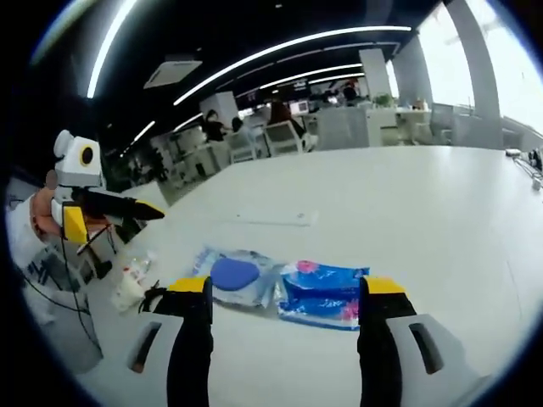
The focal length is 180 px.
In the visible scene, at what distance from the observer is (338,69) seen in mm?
4293

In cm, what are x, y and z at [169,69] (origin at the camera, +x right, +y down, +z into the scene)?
(-190.6, -216.7, 201.6)

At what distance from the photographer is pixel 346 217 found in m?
0.394

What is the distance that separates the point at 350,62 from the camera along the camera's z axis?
4.021 metres

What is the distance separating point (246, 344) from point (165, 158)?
18.468 feet

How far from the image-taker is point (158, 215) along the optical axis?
0.198 m

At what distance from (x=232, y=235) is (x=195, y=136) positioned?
18.651 feet

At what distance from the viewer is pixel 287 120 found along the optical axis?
7.006ft

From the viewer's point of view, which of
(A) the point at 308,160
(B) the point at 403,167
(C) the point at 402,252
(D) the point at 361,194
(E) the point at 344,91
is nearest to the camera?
(C) the point at 402,252

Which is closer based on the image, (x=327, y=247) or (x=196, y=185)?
(x=327, y=247)

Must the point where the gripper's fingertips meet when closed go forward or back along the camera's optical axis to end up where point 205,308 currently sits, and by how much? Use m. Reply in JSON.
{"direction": "back", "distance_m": 0.061}

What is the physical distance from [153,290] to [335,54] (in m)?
6.187

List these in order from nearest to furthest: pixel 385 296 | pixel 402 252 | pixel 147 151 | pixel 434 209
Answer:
pixel 385 296 < pixel 402 252 < pixel 434 209 < pixel 147 151

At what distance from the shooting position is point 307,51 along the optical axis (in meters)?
3.793

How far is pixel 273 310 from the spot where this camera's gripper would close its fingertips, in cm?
16.3

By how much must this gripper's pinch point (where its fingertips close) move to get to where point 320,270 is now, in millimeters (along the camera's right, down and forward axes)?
(53, 66, 146)

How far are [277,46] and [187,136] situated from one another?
12.458ft

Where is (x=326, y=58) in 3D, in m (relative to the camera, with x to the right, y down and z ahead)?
(1.363, -4.239, 4.125)

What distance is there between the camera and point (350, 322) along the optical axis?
18.2 centimetres

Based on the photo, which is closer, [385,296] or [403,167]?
[385,296]

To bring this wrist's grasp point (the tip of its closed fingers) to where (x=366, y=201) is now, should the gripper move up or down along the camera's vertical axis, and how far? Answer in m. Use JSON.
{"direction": "up", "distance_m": 0.045}

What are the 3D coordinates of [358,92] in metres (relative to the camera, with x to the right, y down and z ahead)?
(2.404, -3.262, 4.546)

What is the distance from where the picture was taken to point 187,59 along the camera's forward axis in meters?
2.081

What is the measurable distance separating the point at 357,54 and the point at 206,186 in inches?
231.55

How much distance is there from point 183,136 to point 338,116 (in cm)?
511.9

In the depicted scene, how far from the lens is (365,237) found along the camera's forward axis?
320mm
